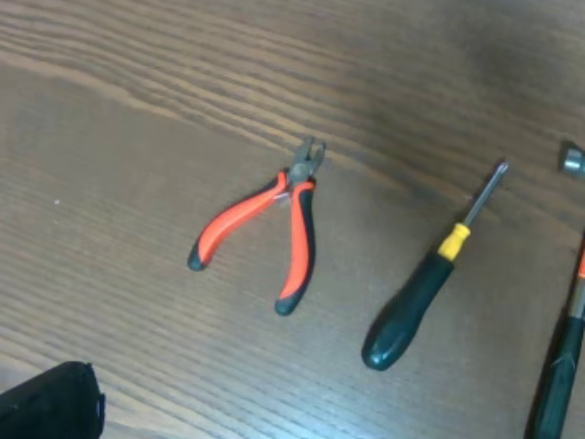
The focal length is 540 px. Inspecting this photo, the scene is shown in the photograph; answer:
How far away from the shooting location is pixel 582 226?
1.028 feet

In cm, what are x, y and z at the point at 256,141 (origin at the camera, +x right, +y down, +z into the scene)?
(-2.3, -5.2, 36.1)

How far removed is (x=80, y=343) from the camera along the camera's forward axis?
0.352 m

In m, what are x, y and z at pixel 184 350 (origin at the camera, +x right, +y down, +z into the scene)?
(-0.064, 0.079, 0.340)

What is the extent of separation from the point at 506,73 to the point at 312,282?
0.617 ft

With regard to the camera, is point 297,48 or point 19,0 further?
point 19,0

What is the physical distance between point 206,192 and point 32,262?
120 mm

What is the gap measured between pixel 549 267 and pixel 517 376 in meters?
0.068

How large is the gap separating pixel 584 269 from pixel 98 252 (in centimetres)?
30.1

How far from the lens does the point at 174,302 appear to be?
0.347m

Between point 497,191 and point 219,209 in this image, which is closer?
point 497,191

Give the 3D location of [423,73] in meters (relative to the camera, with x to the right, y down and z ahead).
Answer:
(0.088, -0.098, 0.352)

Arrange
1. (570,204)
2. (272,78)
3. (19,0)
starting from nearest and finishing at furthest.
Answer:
(570,204) → (272,78) → (19,0)

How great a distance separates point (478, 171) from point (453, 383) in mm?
131

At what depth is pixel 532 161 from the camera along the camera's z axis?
0.327 meters

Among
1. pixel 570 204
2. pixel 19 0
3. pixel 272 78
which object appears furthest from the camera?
pixel 19 0

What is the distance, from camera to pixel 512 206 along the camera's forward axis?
1.061 feet

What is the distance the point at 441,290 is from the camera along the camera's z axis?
0.320 metres

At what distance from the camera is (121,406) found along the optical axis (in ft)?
1.113

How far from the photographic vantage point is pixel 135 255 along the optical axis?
0.358 m

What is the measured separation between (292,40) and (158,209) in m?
0.146

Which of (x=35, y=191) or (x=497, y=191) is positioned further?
(x=35, y=191)

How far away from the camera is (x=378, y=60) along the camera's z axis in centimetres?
35.9
